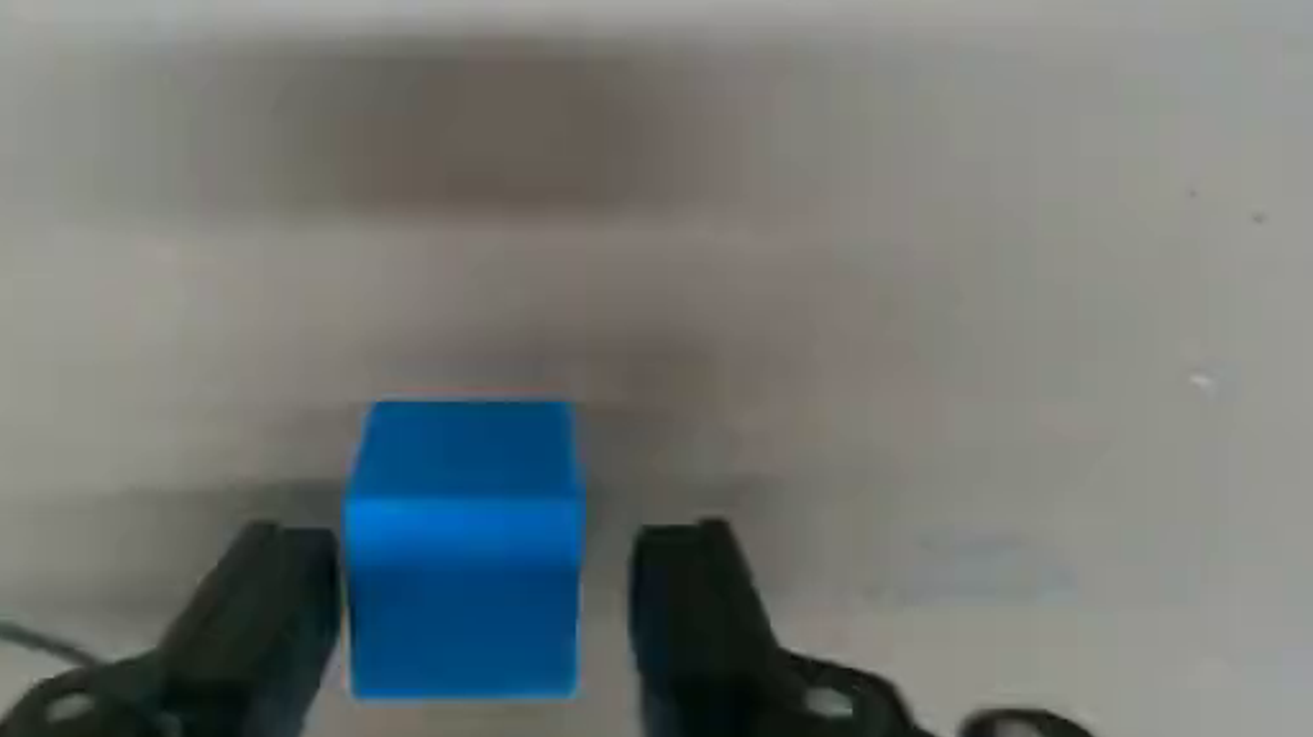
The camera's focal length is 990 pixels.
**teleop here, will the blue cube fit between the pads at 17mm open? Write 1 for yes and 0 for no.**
0

